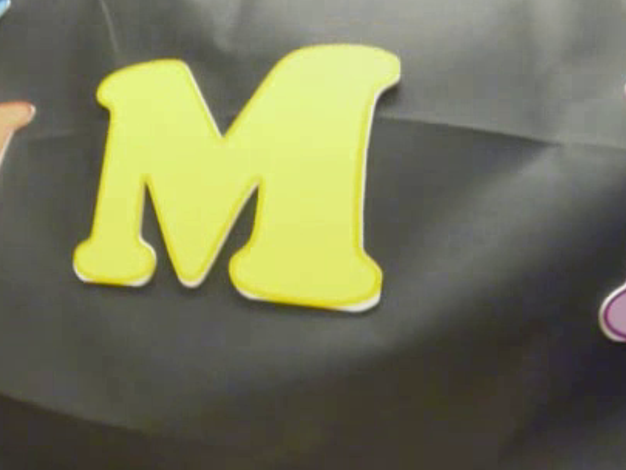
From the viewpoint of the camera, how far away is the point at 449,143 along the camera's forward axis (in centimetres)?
47.4

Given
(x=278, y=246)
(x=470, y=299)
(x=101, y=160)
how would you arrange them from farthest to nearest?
(x=101, y=160) > (x=278, y=246) > (x=470, y=299)

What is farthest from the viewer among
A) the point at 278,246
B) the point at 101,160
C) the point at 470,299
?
the point at 101,160

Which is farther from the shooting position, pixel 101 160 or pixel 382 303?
pixel 101 160

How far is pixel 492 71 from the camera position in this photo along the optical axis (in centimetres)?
48.4

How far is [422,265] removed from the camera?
1.496ft

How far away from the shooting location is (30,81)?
2.066ft

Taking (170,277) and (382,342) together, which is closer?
(382,342)

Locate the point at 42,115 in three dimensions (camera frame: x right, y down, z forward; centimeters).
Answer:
(-36.1, -21.7, 60.5)

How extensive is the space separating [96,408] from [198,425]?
0.422 feet

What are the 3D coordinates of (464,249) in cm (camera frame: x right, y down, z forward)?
(14.0, 1.0, 44.9)

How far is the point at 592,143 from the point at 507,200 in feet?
0.401

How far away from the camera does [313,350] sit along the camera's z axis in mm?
463

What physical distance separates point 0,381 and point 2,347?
50 mm

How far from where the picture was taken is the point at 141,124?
563 mm

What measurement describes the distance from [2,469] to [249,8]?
0.760 metres

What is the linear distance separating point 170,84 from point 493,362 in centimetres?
50.4

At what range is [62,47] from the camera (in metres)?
0.638

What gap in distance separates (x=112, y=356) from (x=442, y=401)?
35.8cm

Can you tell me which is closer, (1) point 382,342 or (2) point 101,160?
(1) point 382,342

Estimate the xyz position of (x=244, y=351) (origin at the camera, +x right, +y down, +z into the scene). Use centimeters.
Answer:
(-6.8, 13.0, 47.6)

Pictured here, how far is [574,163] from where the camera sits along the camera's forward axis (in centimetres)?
43.6

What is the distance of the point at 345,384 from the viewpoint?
0.454 m
